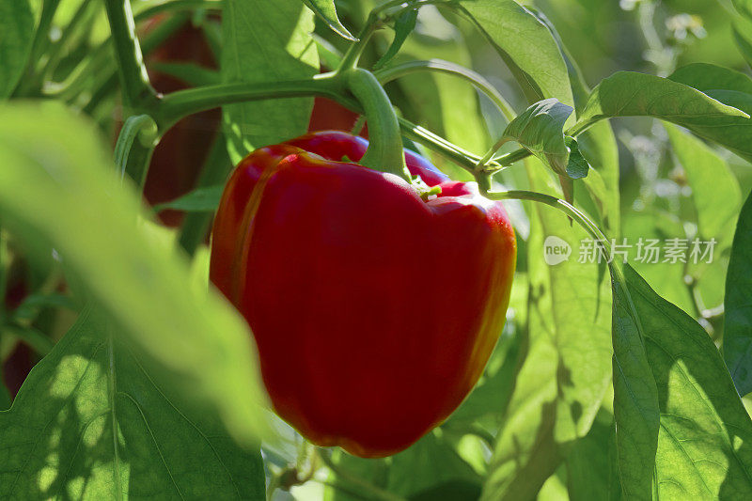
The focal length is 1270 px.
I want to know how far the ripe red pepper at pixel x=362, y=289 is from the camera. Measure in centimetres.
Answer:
33.2cm.
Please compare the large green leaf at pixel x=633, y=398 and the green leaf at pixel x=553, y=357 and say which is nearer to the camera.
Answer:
The large green leaf.
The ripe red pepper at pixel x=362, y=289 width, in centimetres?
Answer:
8.6cm.
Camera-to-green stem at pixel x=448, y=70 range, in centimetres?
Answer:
40.2cm.
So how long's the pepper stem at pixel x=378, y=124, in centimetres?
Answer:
3.4cm.
